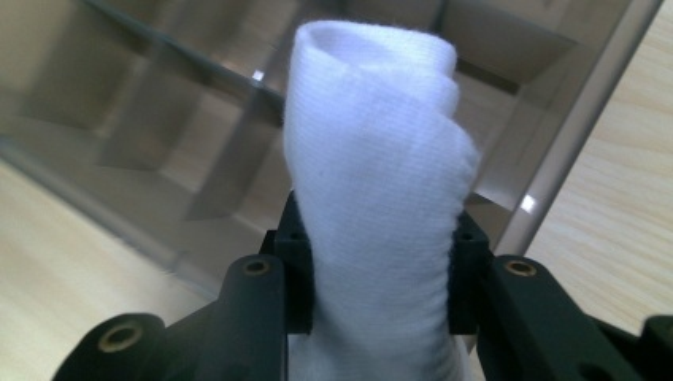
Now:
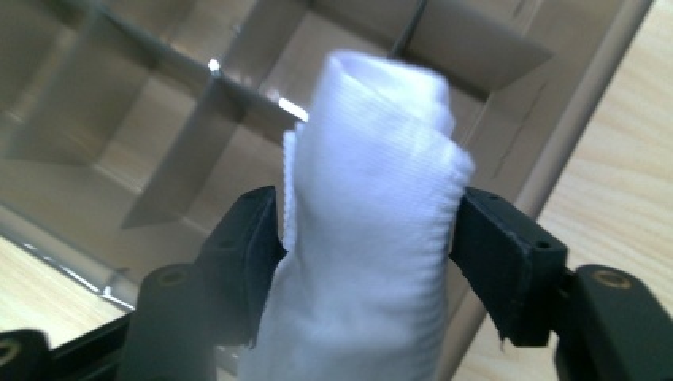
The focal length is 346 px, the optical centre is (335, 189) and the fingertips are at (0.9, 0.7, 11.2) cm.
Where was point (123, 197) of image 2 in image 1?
[183, 196]
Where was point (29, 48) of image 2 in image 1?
[111, 75]
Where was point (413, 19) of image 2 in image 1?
[436, 18]
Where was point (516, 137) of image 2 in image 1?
[539, 125]
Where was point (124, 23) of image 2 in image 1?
[182, 47]
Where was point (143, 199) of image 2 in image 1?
[200, 197]
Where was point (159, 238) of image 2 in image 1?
[214, 230]
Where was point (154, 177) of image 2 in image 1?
[208, 178]
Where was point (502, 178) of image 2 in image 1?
[521, 166]
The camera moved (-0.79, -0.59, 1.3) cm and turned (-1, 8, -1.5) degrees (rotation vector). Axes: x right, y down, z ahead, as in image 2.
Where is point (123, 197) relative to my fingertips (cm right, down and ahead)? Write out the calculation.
Match in image 1: (183, 196)
Lens distortion: small
With the camera's turn undone = (183, 196) rotated by (1, -8, 1.5) degrees = (121, 185)
Disparity in y = 185 − 197 = -12 px
Pixels from centre = 185 − 189 = -4 px
Depth = (focal length × move down − pixels from centre × move ahead) ÷ disparity = (346 × (-0.59) − (-4) × 1.3) ÷ (-12) = (-204.14 − (-5.2)) ÷ (-12) = -198.94 ÷ (-12) = 16.6 cm
Right of the camera = (x − centre x) × depth ÷ focal length = (123 − 335) × 16.6 ÷ 346 = -10.2 cm
Down from the camera = (y − centre y) × depth ÷ focal length = (197 − 189) × 16.6 ÷ 346 = 0.4 cm
From the fingertips = (right, down, depth) − fingertips = (-10.2, 0.4, 16.6) − (0.9, 0.7, 11.2) = (-11.1, -0.3, 5.4) cm
Between the fingers? no
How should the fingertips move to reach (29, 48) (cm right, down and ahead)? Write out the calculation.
Match in image 1: (111, 75)
Lens distortion: small
With the camera's turn undone = (111, 75) rotated by (1, -8, 1.5) degrees = (37, 48)
Disparity in x = 37 − 29 = 8 px, too small to triangulate
Depth by eye ≈ 18.3 cm
Right of the camera ≈ -16.3 cm
Down from the camera ≈ -7.6 cm
From the fingertips = (right, down, depth) − fingertips = (-16.3, -7.6, 18.3) − (0.9, 0.7, 11.2) = (-17.2, -8.3, 7.1) cm
Between the fingers? no
